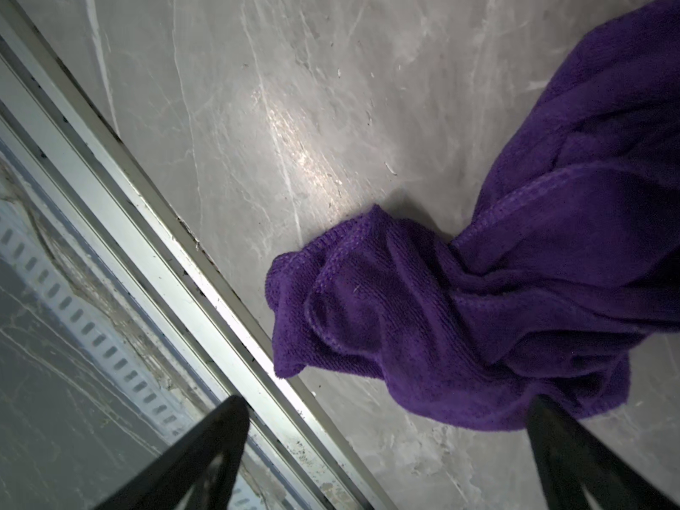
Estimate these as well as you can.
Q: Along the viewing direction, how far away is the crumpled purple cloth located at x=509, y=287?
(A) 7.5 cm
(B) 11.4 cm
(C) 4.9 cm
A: (B) 11.4 cm
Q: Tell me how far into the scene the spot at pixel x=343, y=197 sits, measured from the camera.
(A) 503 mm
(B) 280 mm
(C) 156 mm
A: (C) 156 mm
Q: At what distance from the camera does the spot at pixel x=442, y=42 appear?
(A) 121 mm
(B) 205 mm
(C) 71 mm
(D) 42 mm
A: (A) 121 mm
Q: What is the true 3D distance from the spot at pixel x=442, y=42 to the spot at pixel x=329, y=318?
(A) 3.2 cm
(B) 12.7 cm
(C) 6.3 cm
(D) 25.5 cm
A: (B) 12.7 cm
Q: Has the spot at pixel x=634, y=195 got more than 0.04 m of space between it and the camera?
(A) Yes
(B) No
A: (A) Yes
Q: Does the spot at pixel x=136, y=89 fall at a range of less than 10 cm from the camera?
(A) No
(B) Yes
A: (A) No
